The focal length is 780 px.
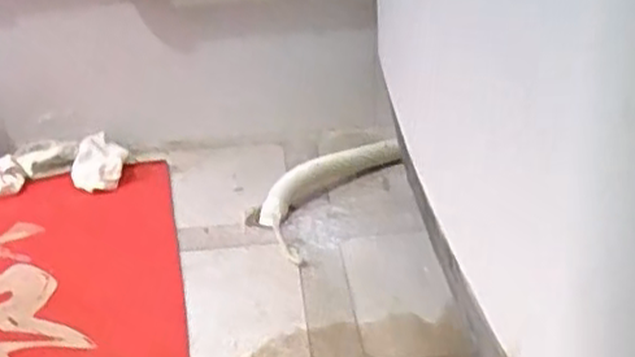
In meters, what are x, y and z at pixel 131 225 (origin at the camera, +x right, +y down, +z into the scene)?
(-0.260, 0.065, 1.102)

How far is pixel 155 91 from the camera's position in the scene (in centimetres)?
129.0

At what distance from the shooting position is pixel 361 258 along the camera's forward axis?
997 millimetres

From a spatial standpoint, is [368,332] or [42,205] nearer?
[368,332]

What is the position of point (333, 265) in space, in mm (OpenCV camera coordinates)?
(20, 111, 996)

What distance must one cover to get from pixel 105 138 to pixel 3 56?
0.743 ft

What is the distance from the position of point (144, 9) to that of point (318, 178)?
38.9 cm

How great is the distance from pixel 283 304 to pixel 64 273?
302 millimetres

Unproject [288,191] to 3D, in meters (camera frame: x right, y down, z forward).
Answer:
(-0.039, 0.018, 1.061)

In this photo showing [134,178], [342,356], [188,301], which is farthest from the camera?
[134,178]

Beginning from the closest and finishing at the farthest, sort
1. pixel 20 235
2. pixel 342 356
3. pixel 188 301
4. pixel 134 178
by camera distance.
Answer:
pixel 342 356 < pixel 188 301 < pixel 20 235 < pixel 134 178

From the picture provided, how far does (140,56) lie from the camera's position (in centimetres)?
126.3

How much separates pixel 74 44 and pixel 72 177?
0.232 meters

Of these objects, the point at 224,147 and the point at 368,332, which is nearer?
the point at 368,332

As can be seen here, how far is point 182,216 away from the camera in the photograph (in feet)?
3.674

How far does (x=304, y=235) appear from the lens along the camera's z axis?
1058 millimetres

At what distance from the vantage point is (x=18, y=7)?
3.693 feet

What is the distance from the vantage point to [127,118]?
1.312 meters

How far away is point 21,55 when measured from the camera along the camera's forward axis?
1298 millimetres

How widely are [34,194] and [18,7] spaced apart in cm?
27.4

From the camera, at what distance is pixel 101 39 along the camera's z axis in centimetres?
127.2

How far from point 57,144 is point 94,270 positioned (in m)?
0.347

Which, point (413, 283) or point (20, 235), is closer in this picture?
point (413, 283)
